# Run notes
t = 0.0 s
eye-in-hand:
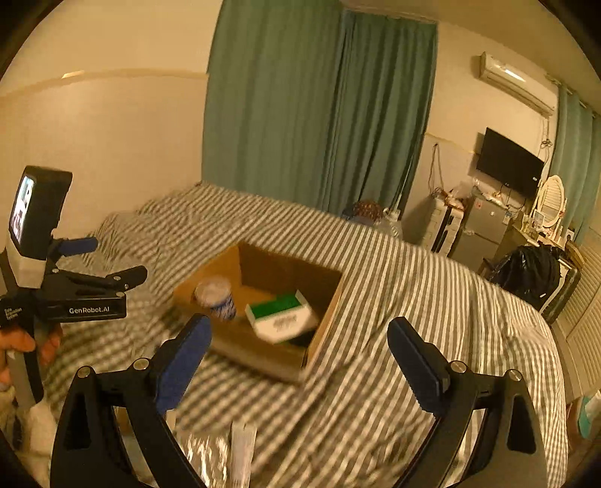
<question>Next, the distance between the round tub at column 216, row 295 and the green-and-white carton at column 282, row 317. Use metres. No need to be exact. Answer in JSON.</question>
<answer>{"estimate_m": 0.11}</answer>
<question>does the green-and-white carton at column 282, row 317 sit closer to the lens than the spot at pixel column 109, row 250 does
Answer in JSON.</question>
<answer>{"estimate": true}</answer>
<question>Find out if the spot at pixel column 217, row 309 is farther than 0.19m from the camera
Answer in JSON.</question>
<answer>{"estimate": true}</answer>
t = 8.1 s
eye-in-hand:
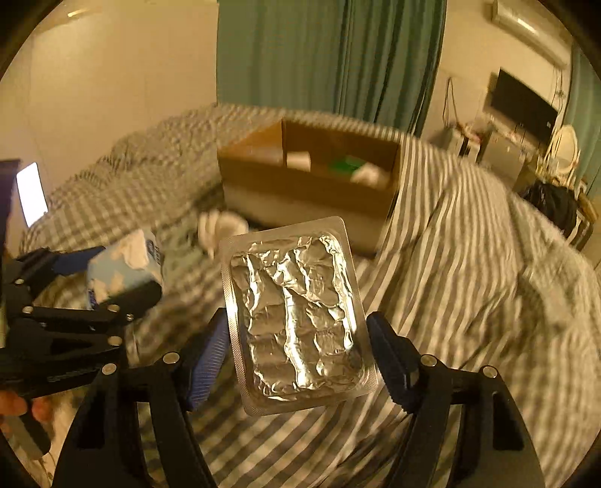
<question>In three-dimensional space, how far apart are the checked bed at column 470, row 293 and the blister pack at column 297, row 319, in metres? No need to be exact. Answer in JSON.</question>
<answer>{"estimate_m": 0.25}</answer>
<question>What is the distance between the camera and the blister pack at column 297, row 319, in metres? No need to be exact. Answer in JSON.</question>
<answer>{"estimate_m": 0.11}</answer>
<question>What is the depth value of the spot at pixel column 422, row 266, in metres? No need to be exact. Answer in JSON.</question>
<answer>{"estimate_m": 0.27}</answer>
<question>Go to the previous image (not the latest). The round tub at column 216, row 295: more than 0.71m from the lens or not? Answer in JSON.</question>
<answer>{"estimate": false}</answer>
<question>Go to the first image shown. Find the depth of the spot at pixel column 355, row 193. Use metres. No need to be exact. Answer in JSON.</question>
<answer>{"estimate_m": 2.41}</answer>
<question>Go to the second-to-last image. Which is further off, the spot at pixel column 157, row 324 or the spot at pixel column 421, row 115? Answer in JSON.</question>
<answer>{"estimate": "spot at pixel column 421, row 115"}</answer>
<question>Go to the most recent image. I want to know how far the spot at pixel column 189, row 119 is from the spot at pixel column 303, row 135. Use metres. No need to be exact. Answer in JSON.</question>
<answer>{"estimate_m": 0.49}</answer>
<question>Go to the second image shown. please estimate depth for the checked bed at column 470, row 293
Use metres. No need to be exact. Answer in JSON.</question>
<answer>{"estimate_m": 0.23}</answer>
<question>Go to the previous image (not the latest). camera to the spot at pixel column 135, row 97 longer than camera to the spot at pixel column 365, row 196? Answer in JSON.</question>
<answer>{"estimate": false}</answer>
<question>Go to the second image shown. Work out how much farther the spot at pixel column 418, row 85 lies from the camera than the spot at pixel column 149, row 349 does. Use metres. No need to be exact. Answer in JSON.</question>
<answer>{"estimate_m": 1.40}</answer>
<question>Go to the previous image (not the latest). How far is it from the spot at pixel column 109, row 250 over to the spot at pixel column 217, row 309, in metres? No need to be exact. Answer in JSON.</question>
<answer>{"estimate_m": 0.44}</answer>
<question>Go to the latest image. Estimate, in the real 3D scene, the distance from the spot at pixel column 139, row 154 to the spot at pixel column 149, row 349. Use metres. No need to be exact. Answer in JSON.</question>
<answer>{"estimate_m": 0.46}</answer>
